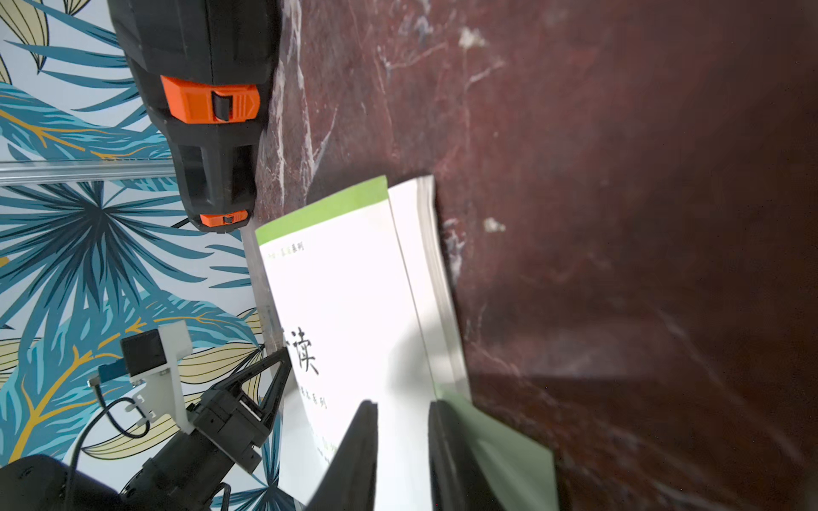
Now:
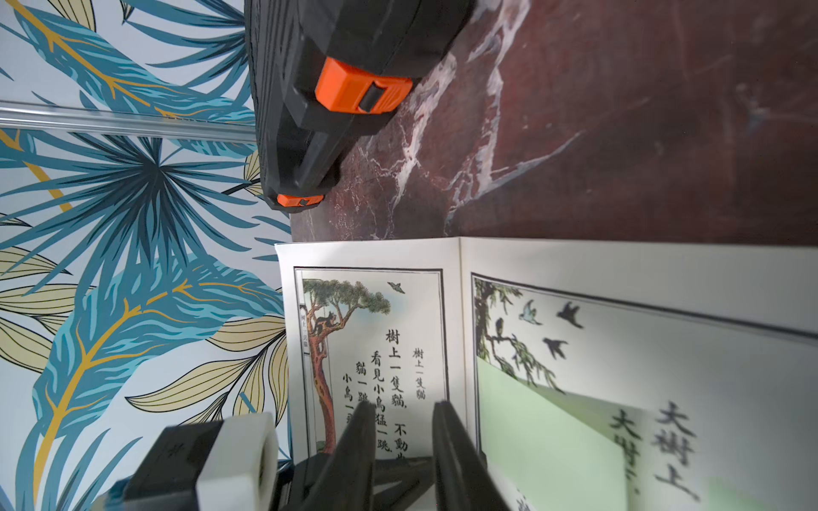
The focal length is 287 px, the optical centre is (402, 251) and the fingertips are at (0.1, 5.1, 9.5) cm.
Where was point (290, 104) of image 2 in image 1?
[160, 124]
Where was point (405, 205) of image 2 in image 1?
[287, 203]
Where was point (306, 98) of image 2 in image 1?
[164, 115]
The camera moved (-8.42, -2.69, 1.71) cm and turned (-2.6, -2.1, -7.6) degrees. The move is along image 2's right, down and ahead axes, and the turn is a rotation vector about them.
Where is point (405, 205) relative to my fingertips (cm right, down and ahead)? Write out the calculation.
Same point in image 1: (287, 203)
Lens distortion: small
With the camera's turn undone = (287, 203) rotated by (2.6, 2.1, 7.6) degrees = (306, 176)
Disparity in x = 306 - 405 = -99 px
Pixels from centre = 306 - 402 = -96 px
Depth = (focal length × move right - pixels from centre × move ahead) / disparity = (287 × (-8.42) - (-96) × 1.71) / (-99) = (-2416.54 - (-164.16)) / (-99) = -2252.38 / (-99) = 22.8 cm
Right of the camera ≈ 0.3 cm
Down from the camera ≈ -3.4 cm
Offset = (right, down, depth) - fingertips = (0.3, -3.4, 22.8) - (0.1, 5.1, 9.5) = (0.2, -8.5, 13.3) cm
Between the fingers? no
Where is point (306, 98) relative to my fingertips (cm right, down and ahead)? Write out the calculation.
Same point in image 1: (164, 115)
Lens distortion: small
With the camera's turn undone = (164, 115) rotated by (2.6, 2.1, 7.6) degrees = (196, 73)
Disparity in x = 196 - 306 = -110 px
Pixels from centre = 196 - 402 = -206 px
Depth = (focal length × move right - pixels from centre × move ahead) / disparity = (287 × (-8.42) - (-206) × 1.71) / (-110) = (-2416.54 - (-352.26)) / (-110) = -2064.28 / (-110) = 18.8 cm
Right of the camera ≈ -6.3 cm
Down from the camera ≈ -9.3 cm
Offset = (right, down, depth) - fingertips = (-6.3, -9.3, 18.8) - (0.1, 5.1, 9.5) = (-6.4, -14.4, 9.3) cm
Between the fingers? no
